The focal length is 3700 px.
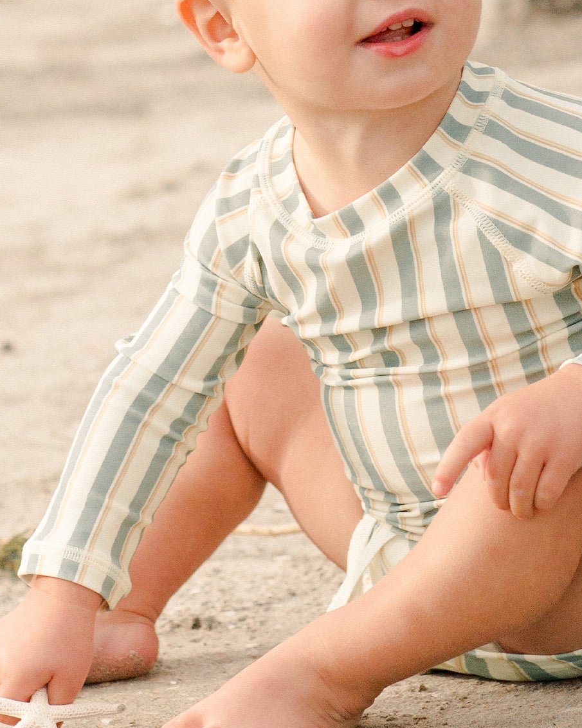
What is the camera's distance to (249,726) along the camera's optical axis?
3999 millimetres

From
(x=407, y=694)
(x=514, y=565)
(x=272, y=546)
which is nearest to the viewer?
(x=514, y=565)

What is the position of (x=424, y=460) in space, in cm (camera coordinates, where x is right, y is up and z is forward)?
(15, -11, 413)

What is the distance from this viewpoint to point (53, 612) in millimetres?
4271

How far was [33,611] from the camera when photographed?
4.28 m

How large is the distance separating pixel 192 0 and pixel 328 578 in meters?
1.34

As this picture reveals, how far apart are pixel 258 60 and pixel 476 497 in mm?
631

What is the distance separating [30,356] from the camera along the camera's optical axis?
6.96 m

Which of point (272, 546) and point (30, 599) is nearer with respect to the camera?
point (30, 599)

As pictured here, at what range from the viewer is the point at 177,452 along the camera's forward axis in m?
4.48

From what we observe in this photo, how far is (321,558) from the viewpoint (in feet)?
17.9

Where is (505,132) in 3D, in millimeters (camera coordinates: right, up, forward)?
(233, 251, 4000)

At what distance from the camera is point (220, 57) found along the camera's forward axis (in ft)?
14.1

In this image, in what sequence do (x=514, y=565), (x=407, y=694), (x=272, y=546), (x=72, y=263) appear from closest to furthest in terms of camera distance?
(x=514, y=565)
(x=407, y=694)
(x=272, y=546)
(x=72, y=263)

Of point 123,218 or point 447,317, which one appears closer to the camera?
point 447,317

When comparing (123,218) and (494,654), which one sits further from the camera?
(123,218)

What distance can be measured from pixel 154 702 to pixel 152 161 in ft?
15.3

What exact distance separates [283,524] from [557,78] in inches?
161

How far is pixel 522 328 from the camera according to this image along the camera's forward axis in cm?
399

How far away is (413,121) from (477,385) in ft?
0.98

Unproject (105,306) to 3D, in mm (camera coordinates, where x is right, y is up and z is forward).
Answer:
(-368, 113, 7340)

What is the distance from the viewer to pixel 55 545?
169 inches

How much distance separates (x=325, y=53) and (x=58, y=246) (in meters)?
4.26
